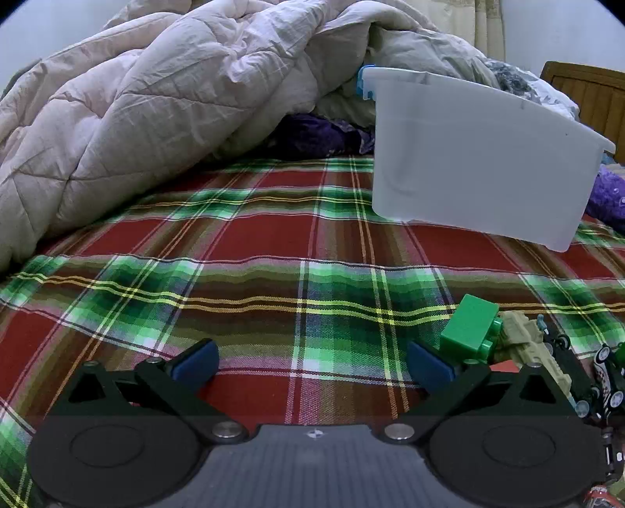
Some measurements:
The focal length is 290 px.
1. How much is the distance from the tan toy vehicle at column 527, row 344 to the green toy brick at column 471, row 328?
Around 0.034m.
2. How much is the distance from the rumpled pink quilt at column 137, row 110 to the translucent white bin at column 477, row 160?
Around 0.372m.
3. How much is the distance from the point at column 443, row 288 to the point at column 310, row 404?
Around 0.117m.
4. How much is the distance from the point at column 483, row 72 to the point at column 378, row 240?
Around 0.524m.
